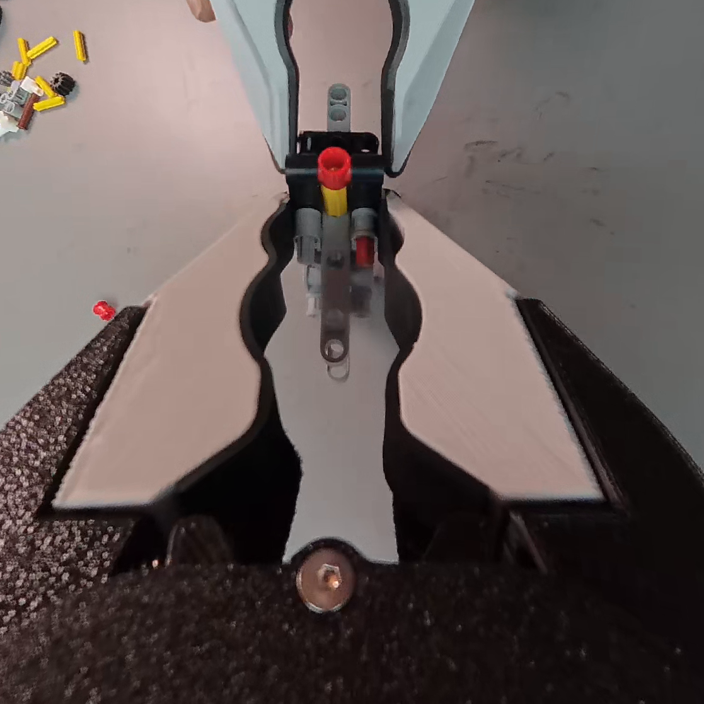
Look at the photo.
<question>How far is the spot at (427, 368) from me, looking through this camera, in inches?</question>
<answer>Somewhere near 3.3in.</answer>
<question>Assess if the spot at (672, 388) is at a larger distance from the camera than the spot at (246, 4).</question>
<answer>Yes</answer>
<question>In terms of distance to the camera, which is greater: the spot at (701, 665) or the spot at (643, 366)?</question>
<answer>I think the spot at (643, 366).</answer>
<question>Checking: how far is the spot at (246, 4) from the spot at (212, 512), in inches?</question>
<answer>Roughly 4.2in in a straight line.</answer>
